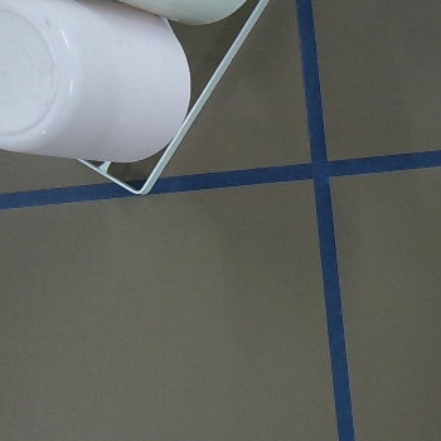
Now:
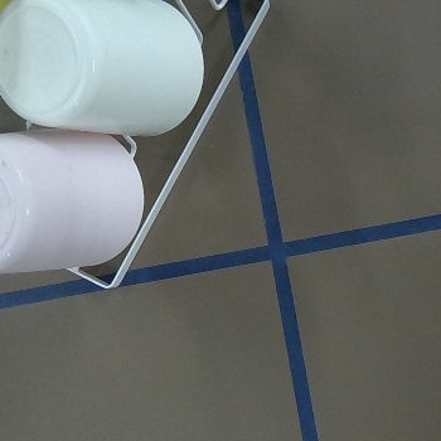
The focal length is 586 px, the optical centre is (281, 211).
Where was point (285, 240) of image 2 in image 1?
[330, 158]
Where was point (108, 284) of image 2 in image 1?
[138, 190]
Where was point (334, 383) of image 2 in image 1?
[369, 313]
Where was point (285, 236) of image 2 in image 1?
[330, 154]
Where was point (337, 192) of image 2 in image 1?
[390, 111]
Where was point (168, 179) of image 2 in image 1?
[208, 82]
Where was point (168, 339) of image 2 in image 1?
[197, 253]
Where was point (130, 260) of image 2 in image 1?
[162, 166]
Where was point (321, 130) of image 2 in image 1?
[379, 42]
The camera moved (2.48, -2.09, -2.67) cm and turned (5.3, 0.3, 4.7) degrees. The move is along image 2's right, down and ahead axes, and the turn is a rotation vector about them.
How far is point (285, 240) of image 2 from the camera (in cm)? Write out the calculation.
Match in image 1: (330, 158)
Lens distortion: small
With the camera's turn undone = (330, 158) rotated by (-5.3, -0.3, -4.7) degrees = (324, 209)
Disparity in x = 324 − 285 = 39 px
Pixels from centre = 324 − 281 = 43 px
Depth = (focal length × move right − pixels from centre × move ahead) ÷ disparity = (586 × 2.48 − 43 × (-2.67)) ÷ 39 = (1453.28 − (-114.81)) ÷ 39 = 1568.09 ÷ 39 = 40.2 cm
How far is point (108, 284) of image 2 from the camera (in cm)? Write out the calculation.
Match in image 1: (138, 190)
Lens distortion: small
With the camera's turn undone = (138, 190) rotated by (-5.3, -0.3, -4.7) degrees = (135, 256)
Disparity in y = 256 − 284 = -28 px
Pixels from centre = 256 − 211 = 45 px
Depth = (focal length × move down − pixels from centre × move ahead) ÷ disparity = (586 × (-2.09) − 45 × (-2.67)) ÷ (-28) = (-1224.74 − (-120.15)) ÷ (-28) = -1104.59 ÷ (-28) = 39.4 cm
